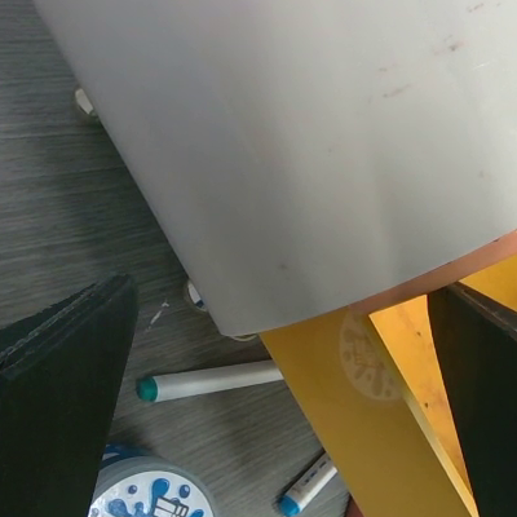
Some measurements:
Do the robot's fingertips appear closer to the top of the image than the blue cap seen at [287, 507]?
Yes.
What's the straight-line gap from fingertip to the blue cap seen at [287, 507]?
19.9 cm, roughly.
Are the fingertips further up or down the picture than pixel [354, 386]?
The fingertips are further up in the picture.
